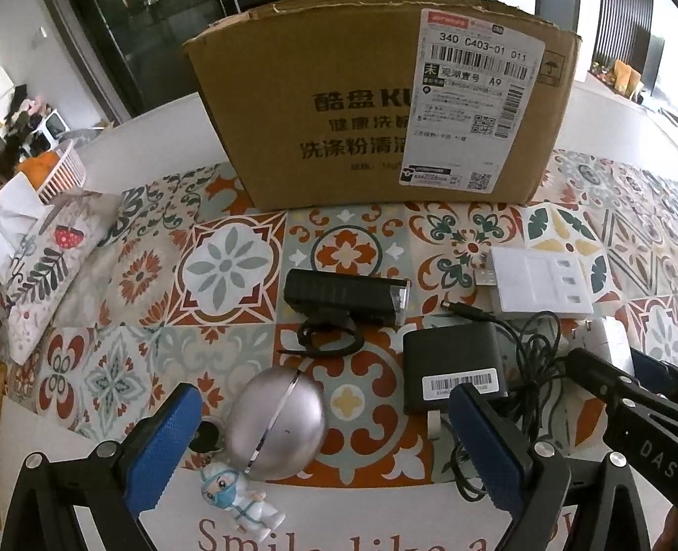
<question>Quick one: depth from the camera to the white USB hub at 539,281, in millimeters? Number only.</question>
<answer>168</answer>
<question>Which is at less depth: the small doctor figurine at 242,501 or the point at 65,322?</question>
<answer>small doctor figurine at 242,501</answer>
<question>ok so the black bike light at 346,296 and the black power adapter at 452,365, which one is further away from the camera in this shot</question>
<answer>black bike light</answer>
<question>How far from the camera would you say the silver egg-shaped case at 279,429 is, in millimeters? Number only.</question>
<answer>132</answer>
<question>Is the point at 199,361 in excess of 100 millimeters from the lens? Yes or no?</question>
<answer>yes</answer>
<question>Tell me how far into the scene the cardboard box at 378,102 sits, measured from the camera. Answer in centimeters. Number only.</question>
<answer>15.8</answer>
